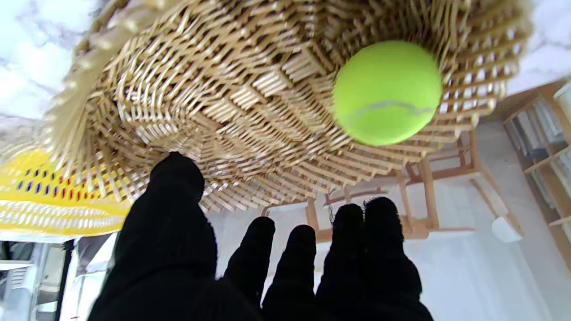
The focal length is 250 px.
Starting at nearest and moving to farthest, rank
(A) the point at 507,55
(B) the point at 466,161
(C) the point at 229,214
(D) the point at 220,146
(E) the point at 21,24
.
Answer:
(A) the point at 507,55, (E) the point at 21,24, (D) the point at 220,146, (B) the point at 466,161, (C) the point at 229,214

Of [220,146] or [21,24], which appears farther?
[220,146]

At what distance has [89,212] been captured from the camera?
37.1 cm

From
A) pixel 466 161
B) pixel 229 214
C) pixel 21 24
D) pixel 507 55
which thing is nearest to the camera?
pixel 507 55

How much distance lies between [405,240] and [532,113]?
1.328 feet

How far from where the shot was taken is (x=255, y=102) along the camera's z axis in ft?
0.700

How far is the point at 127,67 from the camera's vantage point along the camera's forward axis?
16.6 cm

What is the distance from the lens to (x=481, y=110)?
0.498 ft

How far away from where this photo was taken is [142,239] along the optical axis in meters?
0.061

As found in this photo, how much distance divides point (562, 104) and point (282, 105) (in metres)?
0.649

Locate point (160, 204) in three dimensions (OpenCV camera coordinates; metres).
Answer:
(-0.035, 0.012, 0.067)

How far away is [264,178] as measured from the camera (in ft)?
0.991

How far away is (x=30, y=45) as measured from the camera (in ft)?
0.516

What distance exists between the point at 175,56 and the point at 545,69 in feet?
1.064

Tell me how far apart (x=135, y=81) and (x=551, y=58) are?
350 mm

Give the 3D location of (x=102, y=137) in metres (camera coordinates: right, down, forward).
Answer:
(-0.154, -0.019, 0.202)

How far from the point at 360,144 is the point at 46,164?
1.092 ft

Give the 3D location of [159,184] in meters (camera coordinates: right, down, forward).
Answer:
(-0.039, 0.007, 0.074)

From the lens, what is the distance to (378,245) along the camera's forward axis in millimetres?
106

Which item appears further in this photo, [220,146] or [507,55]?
[220,146]

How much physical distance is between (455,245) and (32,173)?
675mm

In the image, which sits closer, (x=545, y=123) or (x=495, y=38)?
(x=495, y=38)

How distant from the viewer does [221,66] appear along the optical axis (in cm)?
17.4
